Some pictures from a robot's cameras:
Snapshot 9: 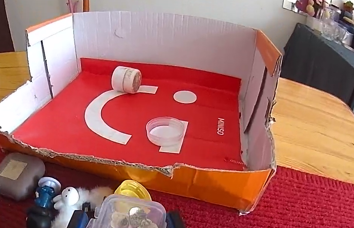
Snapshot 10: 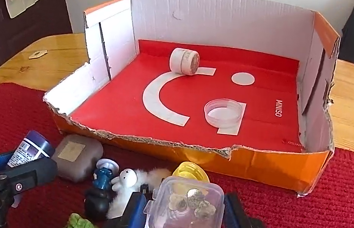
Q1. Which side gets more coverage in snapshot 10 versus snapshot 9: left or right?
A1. Left.

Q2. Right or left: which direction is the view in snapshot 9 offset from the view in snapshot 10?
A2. Right.

